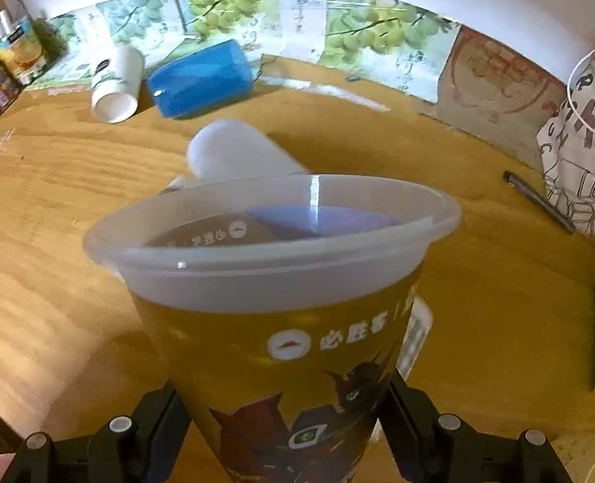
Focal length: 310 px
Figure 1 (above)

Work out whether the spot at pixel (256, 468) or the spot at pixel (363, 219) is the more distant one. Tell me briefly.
Probably the spot at pixel (363, 219).

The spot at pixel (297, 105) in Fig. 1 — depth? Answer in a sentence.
The spot at pixel (297, 105) in Fig. 1 sits about 32.3 cm away.

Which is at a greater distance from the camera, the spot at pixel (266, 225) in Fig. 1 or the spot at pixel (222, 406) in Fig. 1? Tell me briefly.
Farther: the spot at pixel (266, 225) in Fig. 1

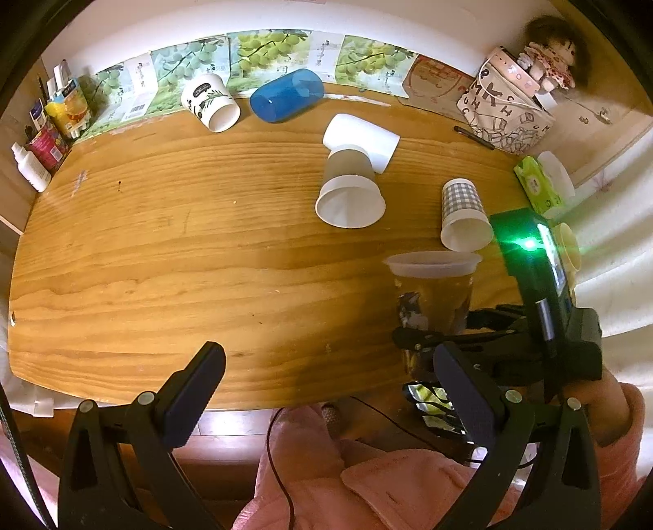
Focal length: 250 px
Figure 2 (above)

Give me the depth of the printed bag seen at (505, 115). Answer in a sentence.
I'd estimate 34.5 cm.

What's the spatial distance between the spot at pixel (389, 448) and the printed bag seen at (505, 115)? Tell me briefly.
Just about 124.9 cm.

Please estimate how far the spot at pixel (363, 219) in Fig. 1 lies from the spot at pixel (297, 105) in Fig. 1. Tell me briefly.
Around 26.4 cm, point to point.

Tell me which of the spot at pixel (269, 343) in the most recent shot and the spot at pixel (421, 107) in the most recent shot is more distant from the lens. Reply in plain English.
The spot at pixel (421, 107) in the most recent shot, by depth.

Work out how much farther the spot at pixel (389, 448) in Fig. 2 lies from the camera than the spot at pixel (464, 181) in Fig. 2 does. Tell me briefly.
60.4 cm farther.

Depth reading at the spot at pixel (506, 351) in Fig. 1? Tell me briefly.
Somewhere near 22.2 cm.

